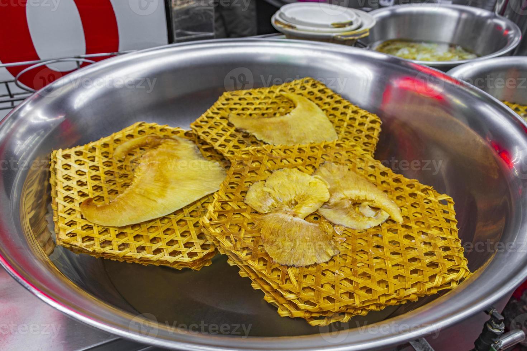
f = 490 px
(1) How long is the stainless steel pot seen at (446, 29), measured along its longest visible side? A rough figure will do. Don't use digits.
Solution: Ten inches.
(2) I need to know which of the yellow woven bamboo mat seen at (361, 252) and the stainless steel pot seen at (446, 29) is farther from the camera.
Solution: The stainless steel pot.
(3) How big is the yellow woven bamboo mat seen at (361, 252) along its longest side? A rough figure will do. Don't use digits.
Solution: Nine inches.
